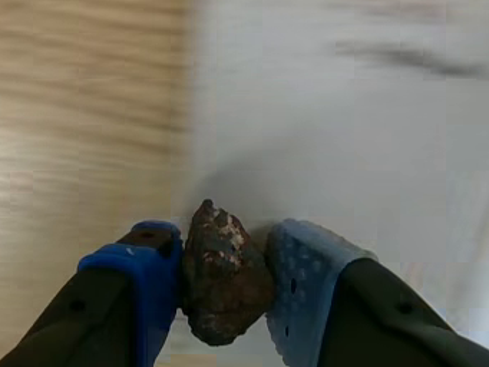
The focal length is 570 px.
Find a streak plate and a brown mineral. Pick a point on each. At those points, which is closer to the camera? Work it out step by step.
Streak plate: pixel (343, 139), depth ~ 10.5 cm
Brown mineral: pixel (221, 274), depth ~ 12.6 cm
Comparison: 10.5 < 12.6
Answer: streak plate
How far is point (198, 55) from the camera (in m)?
0.105
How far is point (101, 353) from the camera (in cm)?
9.7
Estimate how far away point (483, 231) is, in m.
0.106
